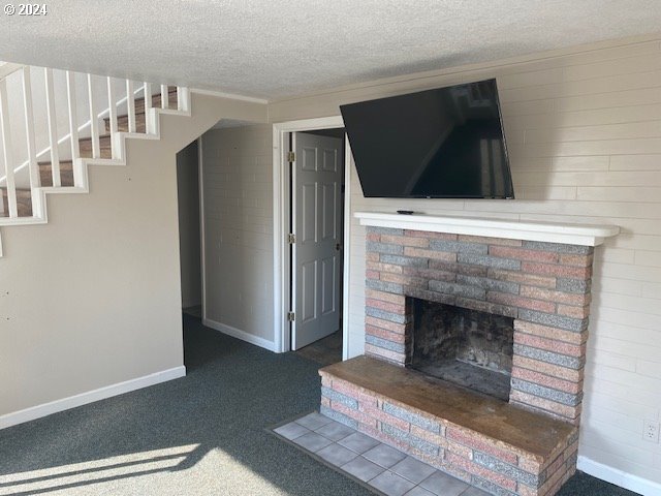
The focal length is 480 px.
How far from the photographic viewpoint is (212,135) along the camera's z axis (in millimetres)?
4645

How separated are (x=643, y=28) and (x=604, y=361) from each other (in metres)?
1.59

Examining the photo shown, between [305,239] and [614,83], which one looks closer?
[614,83]

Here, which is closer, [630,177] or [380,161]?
[630,177]

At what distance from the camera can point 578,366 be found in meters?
2.42

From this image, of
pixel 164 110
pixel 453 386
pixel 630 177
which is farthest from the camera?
pixel 164 110

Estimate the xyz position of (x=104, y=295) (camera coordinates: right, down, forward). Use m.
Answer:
(-1.56, 0.33, 3.35)

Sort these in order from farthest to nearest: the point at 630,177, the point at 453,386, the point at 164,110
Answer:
1. the point at 164,110
2. the point at 453,386
3. the point at 630,177

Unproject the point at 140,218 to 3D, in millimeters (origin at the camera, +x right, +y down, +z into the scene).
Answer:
(-1362, -212, 3477)

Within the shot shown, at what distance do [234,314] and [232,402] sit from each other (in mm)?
1460

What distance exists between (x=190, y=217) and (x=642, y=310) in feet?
15.2

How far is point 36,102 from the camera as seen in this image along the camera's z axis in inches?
159

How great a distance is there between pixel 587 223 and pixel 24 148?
4.19 m

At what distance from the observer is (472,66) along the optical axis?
9.37 feet

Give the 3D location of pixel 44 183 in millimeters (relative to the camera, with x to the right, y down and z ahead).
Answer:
(-1993, -450, 3375)

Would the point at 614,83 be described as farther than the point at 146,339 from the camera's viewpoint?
No

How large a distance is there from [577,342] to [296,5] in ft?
6.65

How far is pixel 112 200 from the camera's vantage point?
332 centimetres

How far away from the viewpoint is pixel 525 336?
259cm

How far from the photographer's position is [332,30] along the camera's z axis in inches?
86.8

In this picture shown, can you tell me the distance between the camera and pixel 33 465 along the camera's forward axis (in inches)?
103

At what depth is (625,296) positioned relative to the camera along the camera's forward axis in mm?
2393

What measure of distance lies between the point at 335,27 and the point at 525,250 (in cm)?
147
